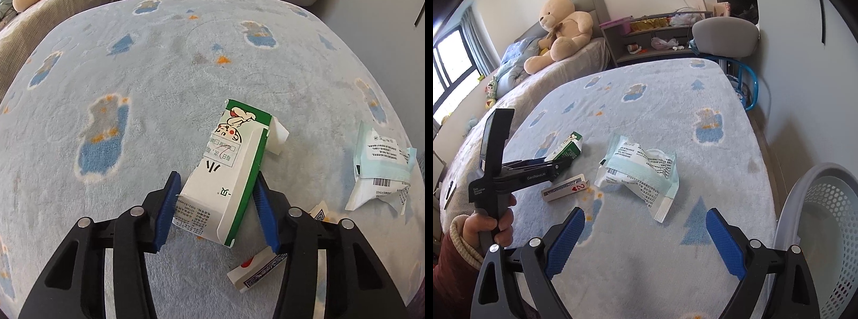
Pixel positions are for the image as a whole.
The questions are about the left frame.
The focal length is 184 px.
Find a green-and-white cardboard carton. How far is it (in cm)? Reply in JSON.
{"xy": [230, 164], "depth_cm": 10.9}
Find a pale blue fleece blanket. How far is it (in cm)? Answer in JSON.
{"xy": [155, 80], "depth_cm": 17.2}
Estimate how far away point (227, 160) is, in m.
0.11
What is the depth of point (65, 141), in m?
0.13
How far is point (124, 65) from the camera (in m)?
0.18
